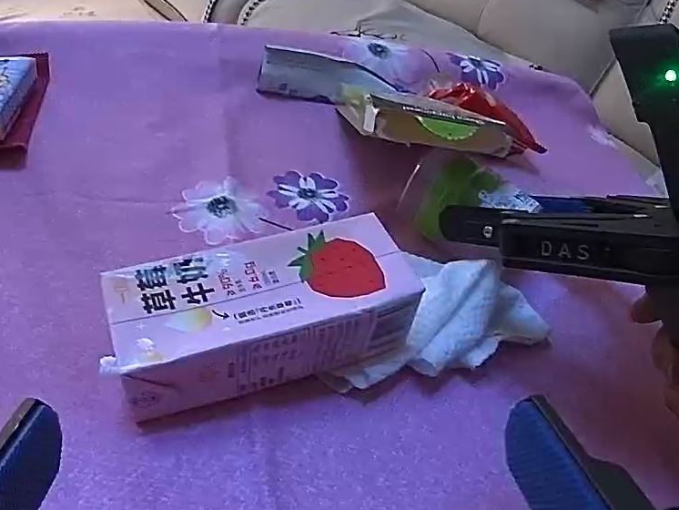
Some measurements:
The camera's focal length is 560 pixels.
Hey, how wide's the pink strawberry milk carton near (254, 310)? If something is missing from the image, reply "N/A".
59 mm

Do you see a crumpled white tissue anywhere?
Yes

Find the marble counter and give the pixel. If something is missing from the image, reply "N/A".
N/A

